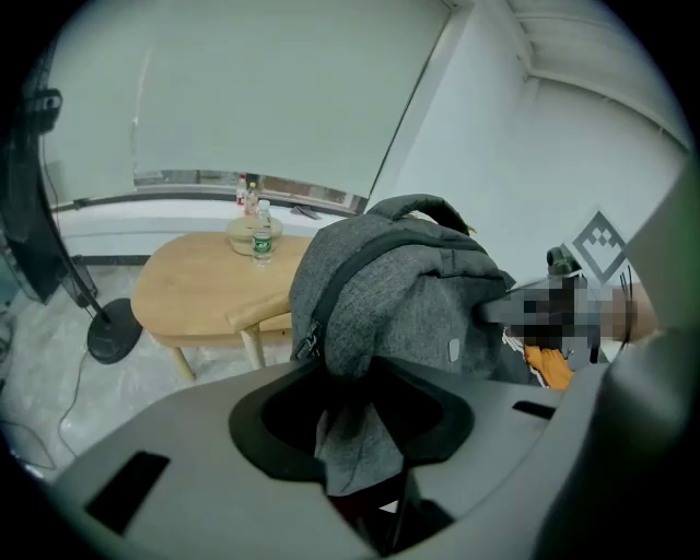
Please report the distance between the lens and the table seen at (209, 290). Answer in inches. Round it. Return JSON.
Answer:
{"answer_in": 20}
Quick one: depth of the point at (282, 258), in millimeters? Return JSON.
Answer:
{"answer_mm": 782}
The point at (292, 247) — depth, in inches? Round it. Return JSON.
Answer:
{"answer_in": 34}
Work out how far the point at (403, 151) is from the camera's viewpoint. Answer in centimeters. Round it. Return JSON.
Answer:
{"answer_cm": 115}
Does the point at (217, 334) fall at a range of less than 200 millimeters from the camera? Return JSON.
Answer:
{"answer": false}
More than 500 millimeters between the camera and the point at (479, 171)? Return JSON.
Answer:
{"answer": true}
